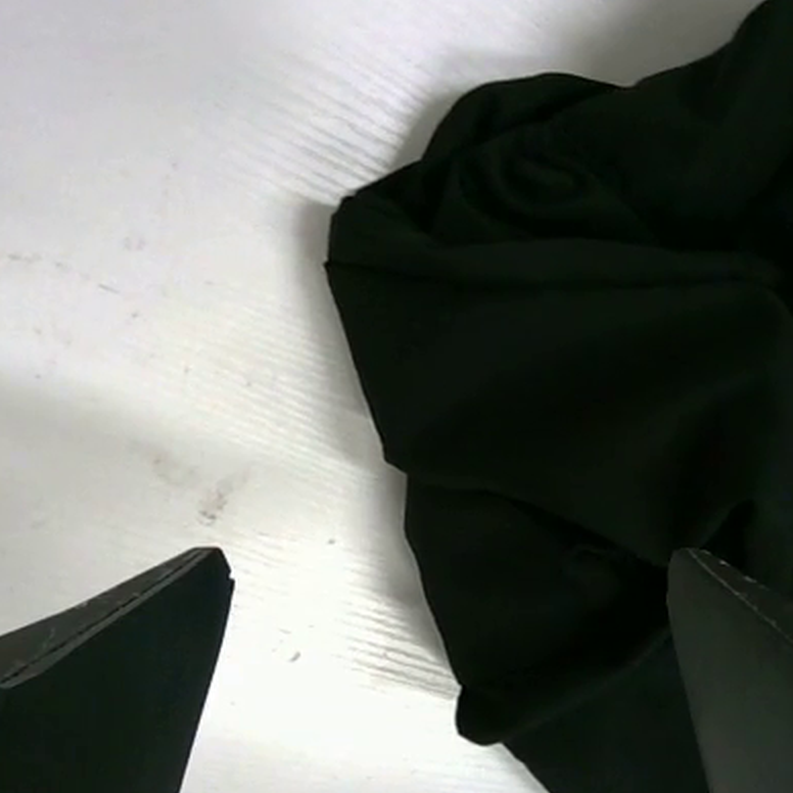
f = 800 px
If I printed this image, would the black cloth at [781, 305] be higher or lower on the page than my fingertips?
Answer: higher
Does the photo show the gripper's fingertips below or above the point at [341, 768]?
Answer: above
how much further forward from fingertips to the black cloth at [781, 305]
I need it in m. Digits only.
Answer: 0.113
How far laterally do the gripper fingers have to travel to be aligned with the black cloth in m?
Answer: right 0.095
